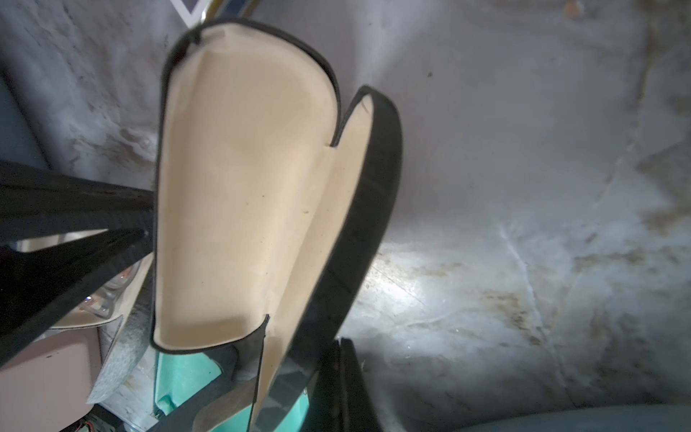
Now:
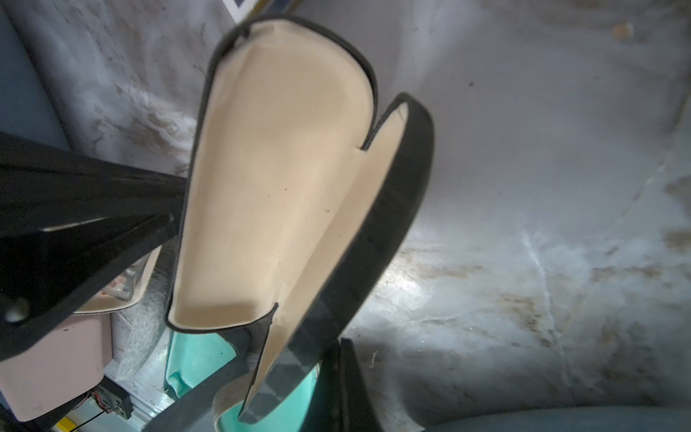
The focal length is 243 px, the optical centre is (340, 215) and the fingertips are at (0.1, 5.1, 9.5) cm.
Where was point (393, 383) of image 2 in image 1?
[384, 394]
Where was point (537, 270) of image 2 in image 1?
[517, 263]
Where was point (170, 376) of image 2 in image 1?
[159, 400]
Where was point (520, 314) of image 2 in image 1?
[505, 311]
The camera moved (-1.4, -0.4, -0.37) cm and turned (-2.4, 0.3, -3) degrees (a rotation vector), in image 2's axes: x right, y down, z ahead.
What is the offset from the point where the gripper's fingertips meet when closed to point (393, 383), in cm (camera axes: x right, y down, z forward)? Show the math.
Match in image 1: (384, 394)
Lens distortion: small
Corrected for the turn = (384, 394) rotated by (2.4, -0.3, 3) degrees = (373, 381)
Parallax in x = 373 − 393 = -20 px
Pixels from centre = 373 − 340 = 33 px
Depth = (focal length × move right − pixels from centre × move ahead) ÷ parallax = (243 × (-1.4) − 33 × (-0.37)) ÷ (-20) = (-340.2 − (-12.21)) ÷ (-20) = -327.99 ÷ (-20) = 16.4 cm
Right of the camera ≈ 3.6 cm
Down from the camera ≈ 10.6 cm
From the fingertips = (right, down, depth) − fingertips = (3.6, 10.6, 16.4) − (0.1, 5.1, 9.5) = (3.5, 5.5, 6.9) cm
Between the fingers? no
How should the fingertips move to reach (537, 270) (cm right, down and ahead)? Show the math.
Match in image 1: (517, 263)
Lens distortion: small
Corrected for the turn = (517, 263) rotated by (2.4, -0.3, 3) degrees = (511, 261)
Parallax in x = 511 − 537 = -26 px
Pixels from centre = 511 − 340 = 171 px
Depth = (focal length × move right − pixels from centre × move ahead) ÷ parallax = (243 × (-1.4) − 171 × (-0.37)) ÷ (-26) = (-340.2 − (-63.27)) ÷ (-26) = -276.93 ÷ (-26) = 10.7 cm
Right of the camera = (x − centre x) × depth ÷ focal length = (537 − 340) × 10.7 ÷ 243 = 8.7 cm
Down from the camera = (y − centre y) × depth ÷ focal length = (270 − 215) × 10.7 ÷ 243 = 2.4 cm
From the fingertips = (right, down, depth) − fingertips = (8.7, 2.4, 10.7) − (0.1, 5.1, 9.5) = (8.6, -2.7, 1.2) cm
Between the fingers? no
